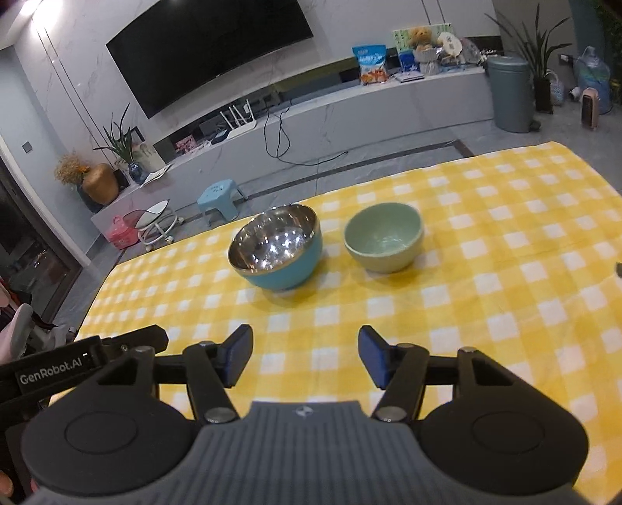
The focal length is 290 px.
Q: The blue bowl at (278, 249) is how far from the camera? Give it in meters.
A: Estimated at 0.383 m.
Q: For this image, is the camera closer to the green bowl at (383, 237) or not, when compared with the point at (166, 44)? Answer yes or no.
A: Yes.
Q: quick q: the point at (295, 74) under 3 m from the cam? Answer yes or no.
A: Yes.
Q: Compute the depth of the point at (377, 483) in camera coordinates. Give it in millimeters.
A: 37 mm, roughly.
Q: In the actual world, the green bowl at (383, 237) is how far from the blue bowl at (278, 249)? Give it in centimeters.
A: That's roughly 13.7 cm.
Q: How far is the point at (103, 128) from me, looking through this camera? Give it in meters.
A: Roughly 1.614 m from the viewpoint.
